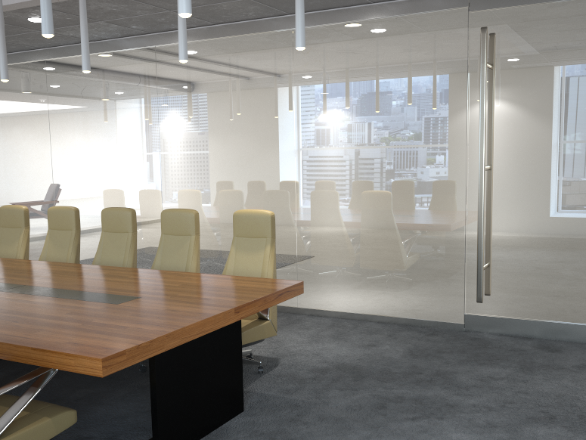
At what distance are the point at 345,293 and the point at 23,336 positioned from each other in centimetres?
451

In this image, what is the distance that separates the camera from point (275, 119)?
315 inches

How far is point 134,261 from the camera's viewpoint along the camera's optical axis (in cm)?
686

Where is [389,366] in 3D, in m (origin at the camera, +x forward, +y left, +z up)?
(6.02, -0.87, -1.32)

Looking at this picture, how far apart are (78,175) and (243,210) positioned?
4.16 m

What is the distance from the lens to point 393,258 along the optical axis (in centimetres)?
747

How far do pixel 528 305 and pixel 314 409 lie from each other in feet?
9.77

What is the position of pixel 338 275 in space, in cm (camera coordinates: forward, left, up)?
(780, -53, -65)

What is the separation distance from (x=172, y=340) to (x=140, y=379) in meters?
2.10

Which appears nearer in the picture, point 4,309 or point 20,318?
point 20,318

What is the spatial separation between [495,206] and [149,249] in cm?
459

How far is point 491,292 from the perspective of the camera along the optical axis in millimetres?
7047

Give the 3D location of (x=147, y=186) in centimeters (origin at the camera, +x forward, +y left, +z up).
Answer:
(898, 196, 45)

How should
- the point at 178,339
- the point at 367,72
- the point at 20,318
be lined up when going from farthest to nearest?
the point at 367,72, the point at 20,318, the point at 178,339

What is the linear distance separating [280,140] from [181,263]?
221 cm

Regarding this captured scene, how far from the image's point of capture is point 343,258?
7754mm

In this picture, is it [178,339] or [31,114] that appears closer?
[178,339]

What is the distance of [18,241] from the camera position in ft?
25.0

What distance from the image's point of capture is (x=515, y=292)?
6935 millimetres

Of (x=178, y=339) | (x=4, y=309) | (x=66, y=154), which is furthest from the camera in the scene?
(x=66, y=154)

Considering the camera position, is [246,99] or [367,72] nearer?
[367,72]

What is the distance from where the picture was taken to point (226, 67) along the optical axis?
8238 millimetres

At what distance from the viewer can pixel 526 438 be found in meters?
4.45
